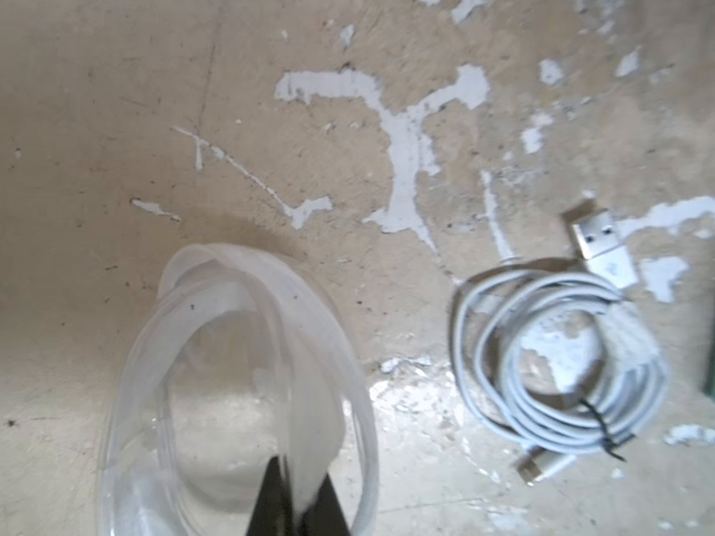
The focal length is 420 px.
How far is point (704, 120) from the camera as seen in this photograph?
16.3 cm

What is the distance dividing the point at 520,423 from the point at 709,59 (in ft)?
0.438

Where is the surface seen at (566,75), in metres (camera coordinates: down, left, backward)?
(-0.062, -0.069, -0.153)

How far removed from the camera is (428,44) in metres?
0.144

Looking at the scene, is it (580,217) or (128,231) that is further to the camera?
(580,217)

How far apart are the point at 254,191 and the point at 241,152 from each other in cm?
1.3

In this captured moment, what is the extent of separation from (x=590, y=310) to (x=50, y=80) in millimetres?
198

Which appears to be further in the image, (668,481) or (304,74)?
(668,481)

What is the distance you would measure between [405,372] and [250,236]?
71 millimetres

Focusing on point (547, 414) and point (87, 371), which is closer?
point (87, 371)

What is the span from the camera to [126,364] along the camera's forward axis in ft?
0.456

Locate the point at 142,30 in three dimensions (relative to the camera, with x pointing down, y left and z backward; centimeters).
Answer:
(-7.5, 7.2, -12.8)

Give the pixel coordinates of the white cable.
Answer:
(487, 369)

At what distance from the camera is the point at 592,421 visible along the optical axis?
0.163 m

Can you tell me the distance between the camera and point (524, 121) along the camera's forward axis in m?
0.153

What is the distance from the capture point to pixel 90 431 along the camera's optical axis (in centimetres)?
14.2

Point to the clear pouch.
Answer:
(237, 395)

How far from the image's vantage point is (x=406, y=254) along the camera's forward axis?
152 millimetres

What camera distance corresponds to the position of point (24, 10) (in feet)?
0.398
